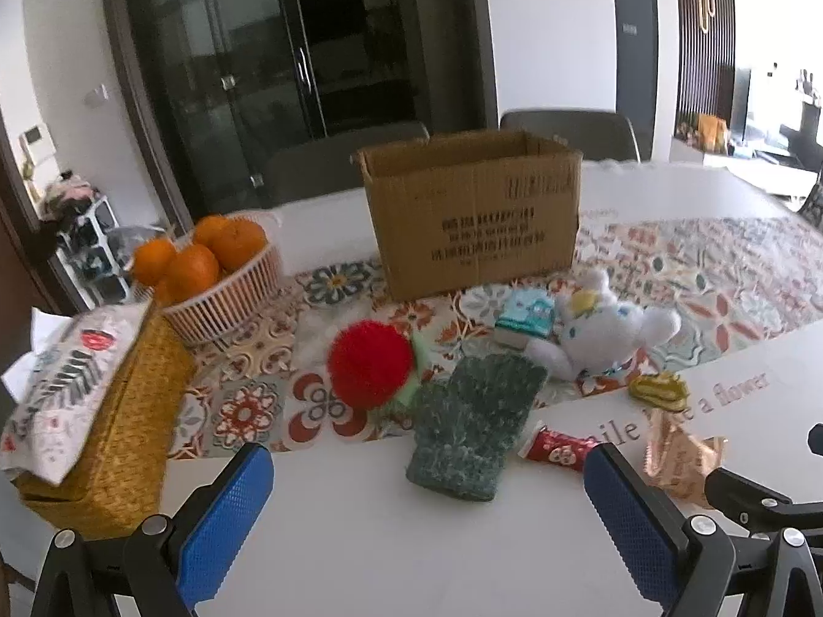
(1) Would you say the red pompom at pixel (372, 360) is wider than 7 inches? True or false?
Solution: False
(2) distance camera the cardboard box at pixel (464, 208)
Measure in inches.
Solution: 14.6
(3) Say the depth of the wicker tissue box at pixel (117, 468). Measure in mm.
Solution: 234
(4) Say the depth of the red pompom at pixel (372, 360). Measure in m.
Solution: 0.305
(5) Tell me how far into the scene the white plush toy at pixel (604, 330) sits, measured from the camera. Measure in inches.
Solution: 12.0
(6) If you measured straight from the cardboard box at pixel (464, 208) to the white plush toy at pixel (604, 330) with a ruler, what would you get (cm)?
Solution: 18.5
